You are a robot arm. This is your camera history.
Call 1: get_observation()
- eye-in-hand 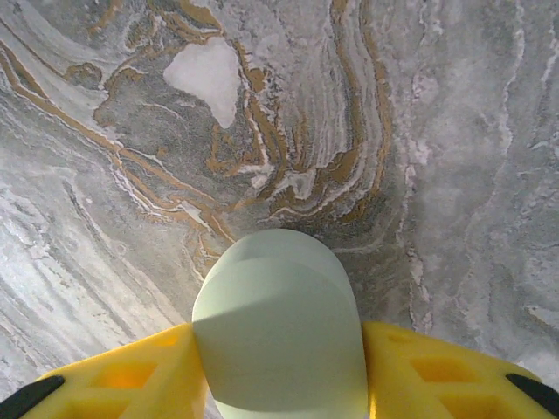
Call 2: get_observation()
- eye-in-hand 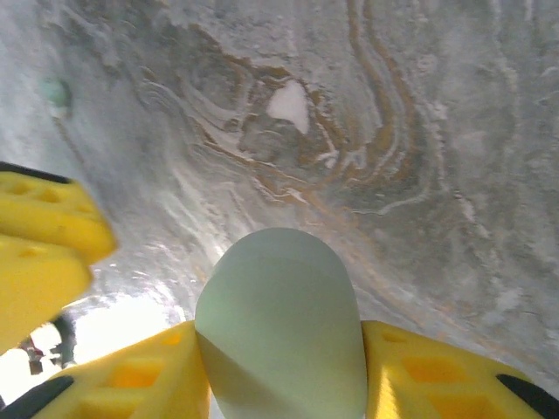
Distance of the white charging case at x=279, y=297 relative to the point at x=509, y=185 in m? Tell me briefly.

Approximately 0.080 m.

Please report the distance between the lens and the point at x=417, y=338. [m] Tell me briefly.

Approximately 0.079 m.

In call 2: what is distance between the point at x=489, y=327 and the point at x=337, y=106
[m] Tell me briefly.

Looks like 0.095 m.

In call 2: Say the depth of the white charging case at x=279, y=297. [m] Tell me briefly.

It's 0.076 m away.

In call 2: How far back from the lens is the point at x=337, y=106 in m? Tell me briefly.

It's roughly 0.129 m from the lens.

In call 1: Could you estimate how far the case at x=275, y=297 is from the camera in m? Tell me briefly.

The case at x=275, y=297 sits about 0.076 m away.

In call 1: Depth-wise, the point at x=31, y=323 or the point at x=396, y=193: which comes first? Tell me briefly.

That would be the point at x=396, y=193.

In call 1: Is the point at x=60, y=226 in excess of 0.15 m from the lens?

No.

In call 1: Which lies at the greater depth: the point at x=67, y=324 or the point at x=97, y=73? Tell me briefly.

The point at x=67, y=324.

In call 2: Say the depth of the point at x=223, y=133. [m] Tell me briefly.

Somewhere near 0.165 m.

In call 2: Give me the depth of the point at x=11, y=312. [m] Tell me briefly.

About 0.102 m from the camera.

